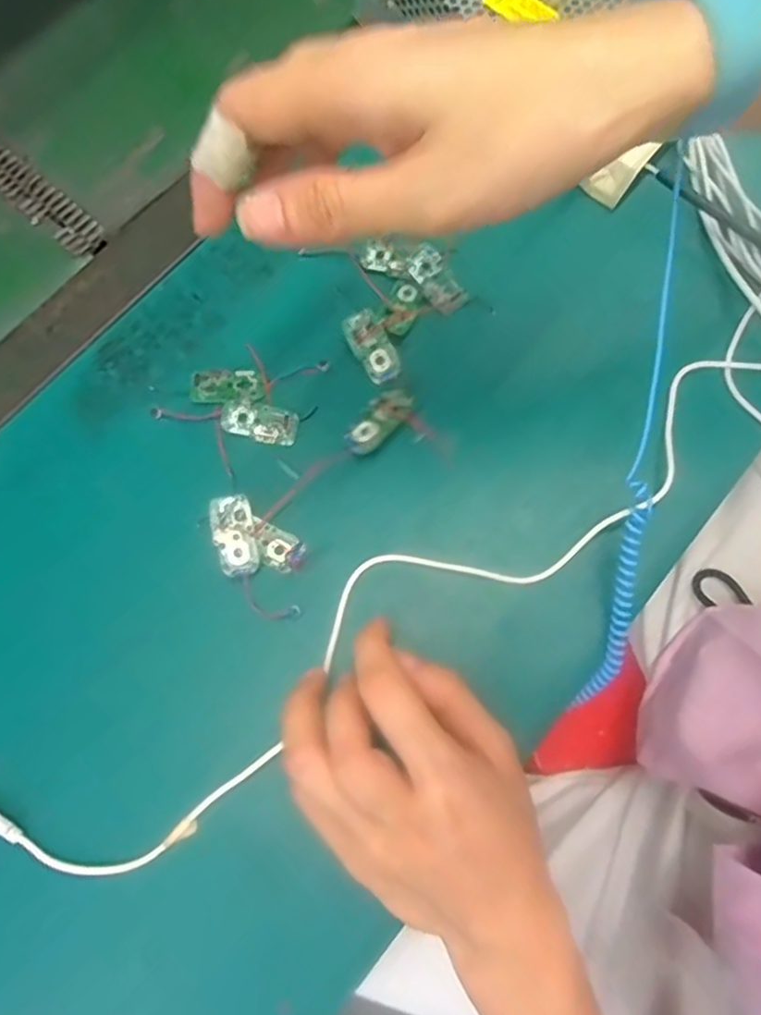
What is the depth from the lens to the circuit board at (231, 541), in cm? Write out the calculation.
Edges: (227, 495), (241, 577)
Real span parallel to the image plane ≈ 4.0 cm
Span in pixels = √((241 − 227)² + (577 − 495)²) = 83 px
Focal length ≈ 690 px
Distance = focal length × real span / span in pixels = 690 × 4.0 / 83 = 33.3 cm
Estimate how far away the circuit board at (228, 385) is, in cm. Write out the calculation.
Edges: (190, 390), (265, 385)
Real span parallel to the image plane ≈ 3.9 cm
Span in pixels = √((265 − 190)² + (390 − 385)²) = 75 px
Distance = focal length × real span / span in pixels = 690 × 3.9 / 75 = 35.9 cm
